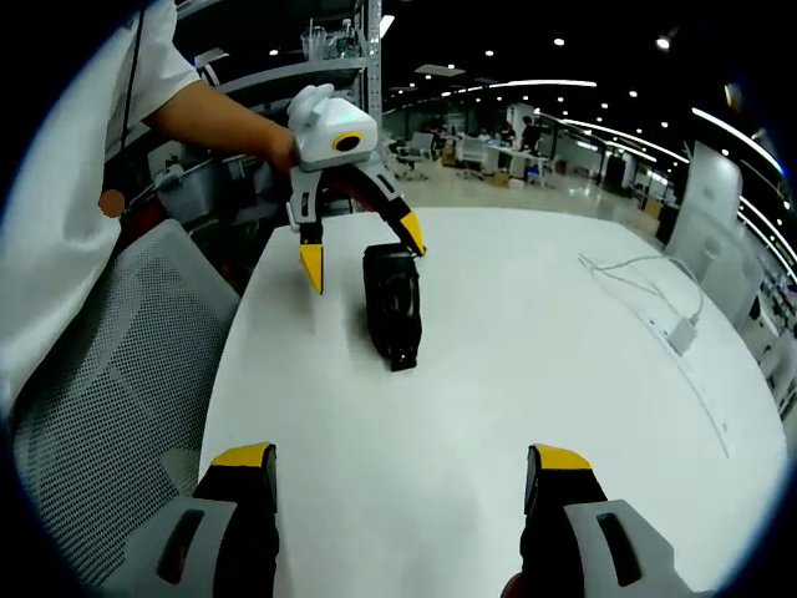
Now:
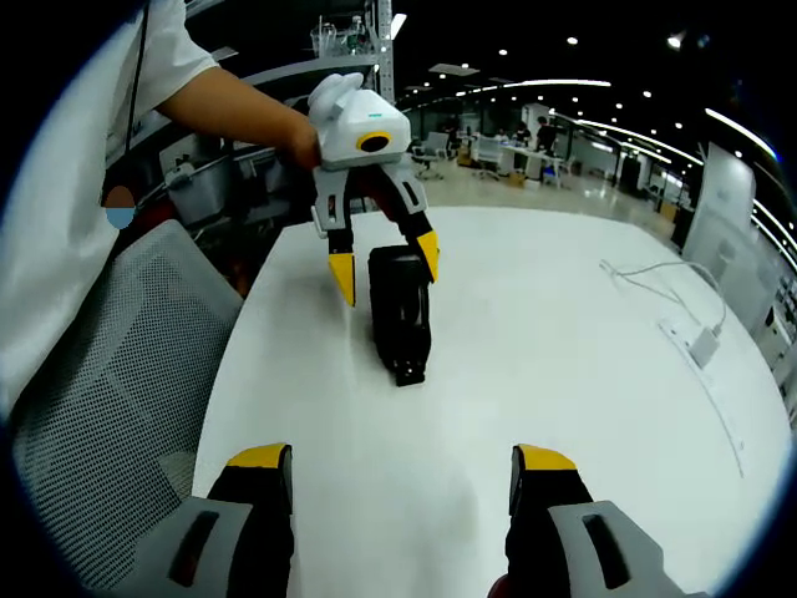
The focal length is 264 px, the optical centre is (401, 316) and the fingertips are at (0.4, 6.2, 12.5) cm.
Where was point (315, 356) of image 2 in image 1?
[310, 353]
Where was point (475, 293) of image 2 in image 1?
[462, 289]
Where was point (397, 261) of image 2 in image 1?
[390, 257]
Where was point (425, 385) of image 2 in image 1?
[417, 370]
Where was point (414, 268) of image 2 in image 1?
[405, 263]
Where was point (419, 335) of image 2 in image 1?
[411, 323]
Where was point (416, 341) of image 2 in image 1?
[408, 329]
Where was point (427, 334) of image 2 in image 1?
[418, 323]
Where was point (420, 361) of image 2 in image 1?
[412, 346]
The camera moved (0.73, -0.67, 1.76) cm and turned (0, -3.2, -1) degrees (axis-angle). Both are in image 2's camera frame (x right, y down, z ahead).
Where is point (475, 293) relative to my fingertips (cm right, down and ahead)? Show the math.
In image 1: (462, 289)
Lens distortion: small
Without the rotation = (462, 289) rotated by (0, 3.2, 1) degrees = (478, 290)
Parallax in x = 478 − 475 = 3 px, too small to triangulate
Depth ≈ 30.6 cm
Right of the camera ≈ 8.8 cm
Down from the camera ≈ -2.8 cm
From the fingertips = (right, down, depth) − fingertips = (8.8, -2.8, 30.6) − (0.4, 6.2, 12.5) = (8.4, -9.0, 18.1) cm
Between the fingers? no
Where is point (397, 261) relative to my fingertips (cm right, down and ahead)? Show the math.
In image 1: (390, 257)
Lens distortion: small
Without the rotation = (390, 257) rotated by (0, 3.2, 1) degrees = (406, 257)
Parallax in x = 406 − 397 = 9 px, too small to triangulate
Depth ≈ 19.6 cm
Right of the camera = (x − centre x) × depth / focal length = (397 − 401) × 19.6 / 264 = -0.3 cm
Down from the camera = (y − centre y) × depth / focal length = (261 − 316) × 19.6 / 264 = -4.1 cm
From the fingertips = (right, down, depth) − fingertips = (-0.3, -4.1, 19.6) − (0.4, 6.2, 12.5) = (-0.7, -10.3, 7.1) cm
Between the fingers? no
